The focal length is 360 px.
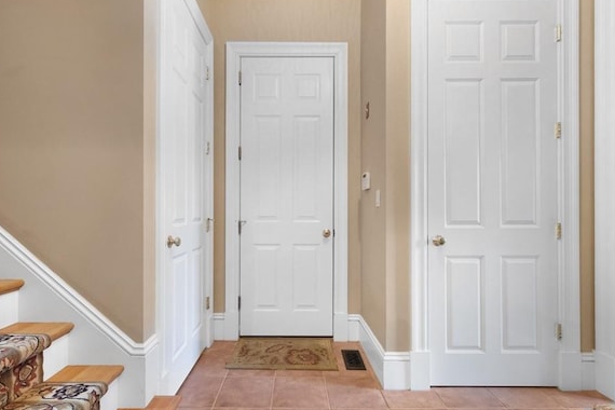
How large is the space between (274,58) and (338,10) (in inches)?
26.1

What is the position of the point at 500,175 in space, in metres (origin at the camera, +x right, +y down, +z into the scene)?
(1.15, -0.17, 2.19)

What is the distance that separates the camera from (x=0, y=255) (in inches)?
58.7

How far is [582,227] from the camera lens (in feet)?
7.20

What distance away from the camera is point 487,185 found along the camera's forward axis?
2187 mm

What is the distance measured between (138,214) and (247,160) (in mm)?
1468

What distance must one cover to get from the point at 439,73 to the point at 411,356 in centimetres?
167

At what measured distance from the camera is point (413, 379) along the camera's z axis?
82.3 inches

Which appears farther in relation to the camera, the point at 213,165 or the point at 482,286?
the point at 213,165

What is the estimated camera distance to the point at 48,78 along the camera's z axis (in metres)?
1.55

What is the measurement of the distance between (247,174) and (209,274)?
858 millimetres

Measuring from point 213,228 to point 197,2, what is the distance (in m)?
1.63

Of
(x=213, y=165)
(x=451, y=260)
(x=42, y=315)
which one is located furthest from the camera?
(x=213, y=165)

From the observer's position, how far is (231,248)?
2902 millimetres

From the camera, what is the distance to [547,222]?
2197 mm

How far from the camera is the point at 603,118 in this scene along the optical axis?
2.17 m

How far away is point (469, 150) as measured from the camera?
219cm

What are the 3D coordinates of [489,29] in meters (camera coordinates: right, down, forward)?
(1.08, -1.04, 2.21)

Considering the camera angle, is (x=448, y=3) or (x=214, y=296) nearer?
(x=448, y=3)

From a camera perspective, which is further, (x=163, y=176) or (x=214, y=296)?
(x=214, y=296)

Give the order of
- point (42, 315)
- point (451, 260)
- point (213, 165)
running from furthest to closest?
point (213, 165)
point (451, 260)
point (42, 315)

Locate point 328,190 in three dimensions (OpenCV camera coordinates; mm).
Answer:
(170, -117, 2971)

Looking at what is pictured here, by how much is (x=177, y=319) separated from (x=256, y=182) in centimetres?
128
